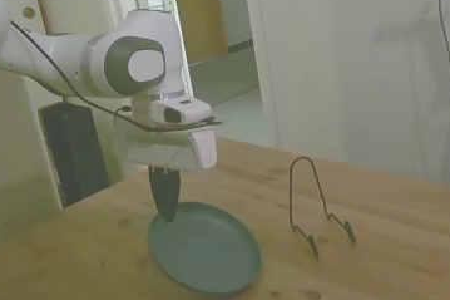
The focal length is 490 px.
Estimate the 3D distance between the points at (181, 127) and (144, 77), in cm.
10.3
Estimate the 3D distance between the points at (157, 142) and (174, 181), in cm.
7.5
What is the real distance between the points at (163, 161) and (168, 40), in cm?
19.7
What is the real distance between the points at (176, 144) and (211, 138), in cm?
5.7
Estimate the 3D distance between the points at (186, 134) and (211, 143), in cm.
4.2
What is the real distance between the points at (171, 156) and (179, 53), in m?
0.166
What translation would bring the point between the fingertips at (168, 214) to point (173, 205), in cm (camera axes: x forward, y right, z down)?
-0.6, 1.0, -1.6
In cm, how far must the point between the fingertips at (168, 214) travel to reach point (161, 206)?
2.1
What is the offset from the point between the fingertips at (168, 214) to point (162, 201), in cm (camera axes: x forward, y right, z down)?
-1.0, -0.8, -2.4
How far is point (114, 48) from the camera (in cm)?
67.0
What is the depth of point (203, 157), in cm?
75.9
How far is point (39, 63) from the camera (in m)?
0.694
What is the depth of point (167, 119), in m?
0.759
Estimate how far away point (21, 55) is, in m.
0.663
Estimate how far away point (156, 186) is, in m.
0.826
